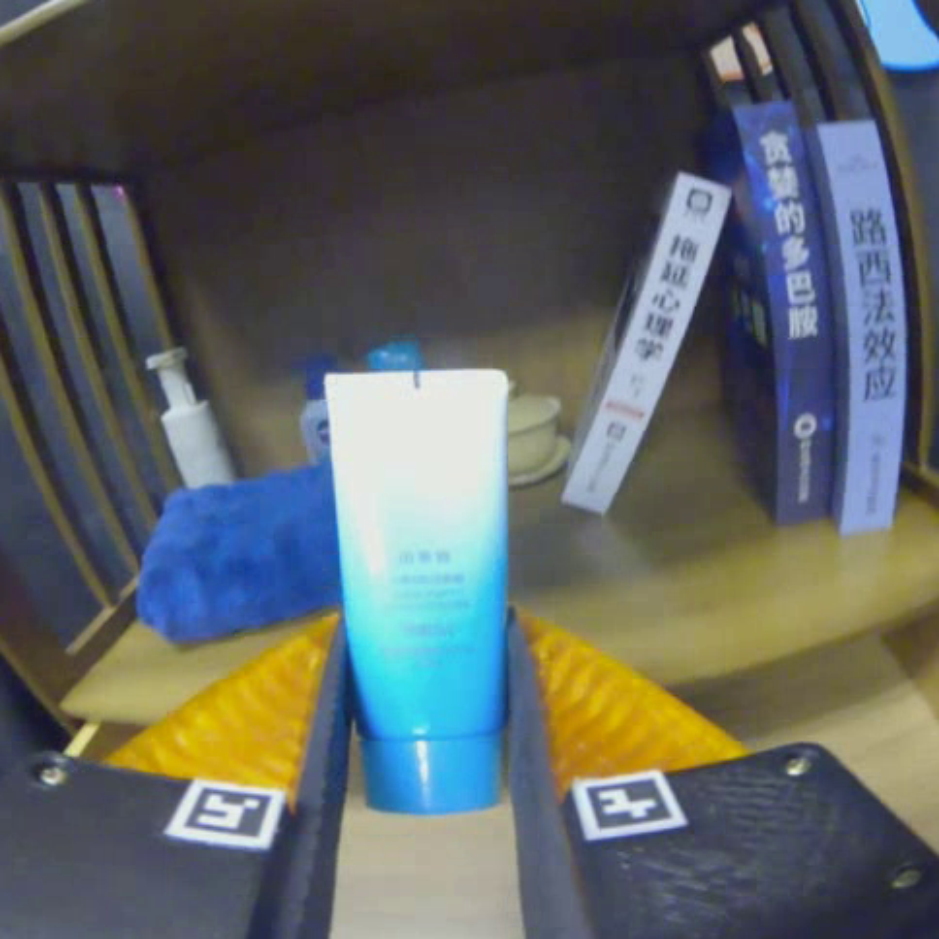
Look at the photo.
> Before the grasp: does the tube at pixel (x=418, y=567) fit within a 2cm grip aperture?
no
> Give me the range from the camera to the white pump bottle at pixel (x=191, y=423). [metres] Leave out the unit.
0.492
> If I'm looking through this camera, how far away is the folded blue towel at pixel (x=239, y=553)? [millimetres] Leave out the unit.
352
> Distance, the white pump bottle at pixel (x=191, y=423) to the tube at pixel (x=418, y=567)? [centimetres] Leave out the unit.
42.1
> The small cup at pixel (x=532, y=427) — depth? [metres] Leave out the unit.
0.460
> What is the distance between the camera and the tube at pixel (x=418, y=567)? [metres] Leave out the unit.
0.116
